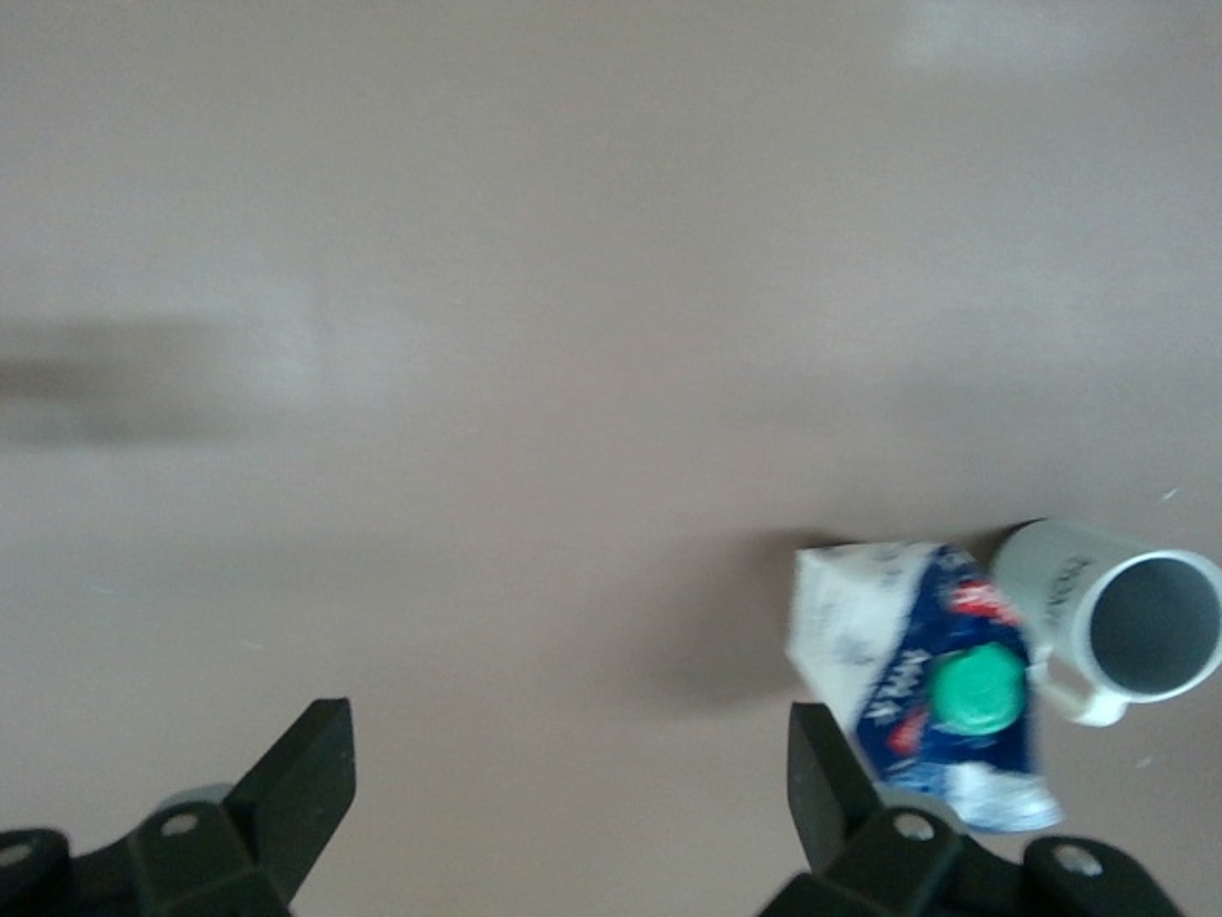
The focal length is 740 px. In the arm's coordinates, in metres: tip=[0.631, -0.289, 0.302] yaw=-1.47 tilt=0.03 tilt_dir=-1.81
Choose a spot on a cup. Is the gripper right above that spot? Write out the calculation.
Cup: pixel (1127, 610)
Spot straight below the gripper: (589, 518)
Gap right in the image ≈ 0.330 m
Gap up in the image ≈ -0.062 m
Image right, in the arm's axes = (cos(yaw), sin(yaw)) = (cos(-1.47), sin(-1.47)) = (0.101, -0.995)
Image up, in the arm's axes = (-sin(yaw), cos(yaw)) = (0.995, 0.101)
Move = gap right × image right + gap up × image up = 0.330 × (0.101, -0.995) + (-0.062) × (0.995, 0.101) = (-0.028, -0.335) m
Goal = tip + move = (0.631, -0.289) + (-0.028, -0.335) = (0.603, -0.624) m
Length of the move = √((-0.028)² + (-0.335)²) = 0.336 m
Lined up (within 0.02 m)? 0.336 ≥ 0.02, so no
